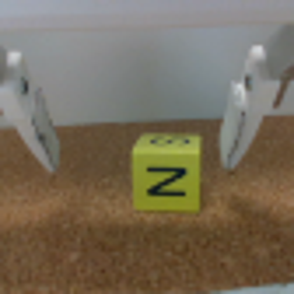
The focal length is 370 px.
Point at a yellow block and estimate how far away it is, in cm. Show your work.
Location: (166, 166)
Endpoints: (134, 173), (197, 173)
Size in pixels = 197 - 134 = 63 px
Real size ~ 3.2 cm
Distance = focal length * real size / size in pixels = 370 * 3.2 / 63 = 18.8 cm
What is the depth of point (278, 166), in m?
0.27
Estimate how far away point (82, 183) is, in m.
0.24
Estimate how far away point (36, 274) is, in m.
0.14
